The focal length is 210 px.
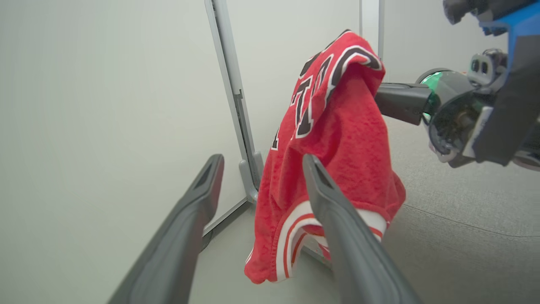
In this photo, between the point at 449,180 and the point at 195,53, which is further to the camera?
the point at 195,53

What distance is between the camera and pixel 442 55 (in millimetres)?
989

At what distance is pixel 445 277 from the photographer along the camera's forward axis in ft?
1.027

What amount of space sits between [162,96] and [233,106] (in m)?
0.242

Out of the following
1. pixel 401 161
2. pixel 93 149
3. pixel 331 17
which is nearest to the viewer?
pixel 401 161

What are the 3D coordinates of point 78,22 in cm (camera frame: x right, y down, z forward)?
(-40.0, -25.7, 40.7)

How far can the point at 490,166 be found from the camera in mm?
350

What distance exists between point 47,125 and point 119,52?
0.217 meters

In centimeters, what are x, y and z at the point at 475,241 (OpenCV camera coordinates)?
(29.8, 14.0, 28.5)

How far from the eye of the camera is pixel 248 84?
30.35 inches

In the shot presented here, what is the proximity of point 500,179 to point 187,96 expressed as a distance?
0.721 m

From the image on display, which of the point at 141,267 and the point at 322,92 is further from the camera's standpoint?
the point at 322,92

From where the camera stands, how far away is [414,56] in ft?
3.532

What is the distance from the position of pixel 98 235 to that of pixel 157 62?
0.464 m

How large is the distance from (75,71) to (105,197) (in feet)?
0.976

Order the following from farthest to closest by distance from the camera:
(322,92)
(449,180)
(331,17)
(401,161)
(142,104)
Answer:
(331,17) > (142,104) > (401,161) > (449,180) > (322,92)

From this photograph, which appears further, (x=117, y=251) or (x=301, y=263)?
(x=301, y=263)

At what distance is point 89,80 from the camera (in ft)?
1.440

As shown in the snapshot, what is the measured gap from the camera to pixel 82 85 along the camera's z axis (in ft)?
1.418

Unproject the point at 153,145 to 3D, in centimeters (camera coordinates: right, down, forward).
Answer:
(-32.1, 0.0, 56.4)

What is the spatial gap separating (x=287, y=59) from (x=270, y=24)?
0.513 ft

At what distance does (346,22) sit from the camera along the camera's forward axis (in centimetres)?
116.3

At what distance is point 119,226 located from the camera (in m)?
0.531
